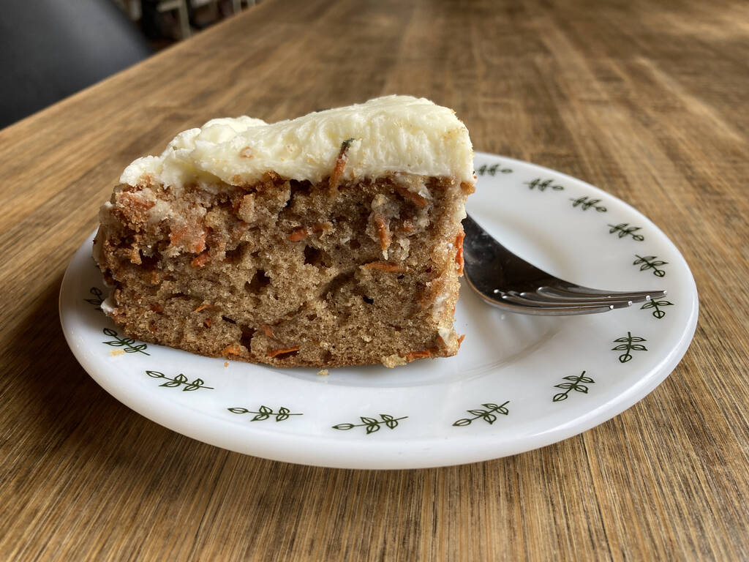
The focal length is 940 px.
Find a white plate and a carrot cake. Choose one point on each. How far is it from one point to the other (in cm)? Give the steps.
White plate: pixel (450, 387), depth ≈ 23.5 cm
Carrot cake: pixel (294, 237), depth ≈ 24.7 cm
Gap across the image ≈ 5.5 cm
Depth gap = 24.7 - 23.5 = 1.2 cm
Total distance = √(gap across the image² + depth gap²) = √(5.5² + 1.2²) = 5.6 cm
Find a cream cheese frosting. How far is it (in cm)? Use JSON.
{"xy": [317, 147], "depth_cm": 23.7}
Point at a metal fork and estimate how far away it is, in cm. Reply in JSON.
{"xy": [532, 282], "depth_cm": 28.1}
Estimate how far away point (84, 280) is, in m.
0.264
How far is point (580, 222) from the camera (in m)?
0.305
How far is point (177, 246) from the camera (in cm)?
24.3
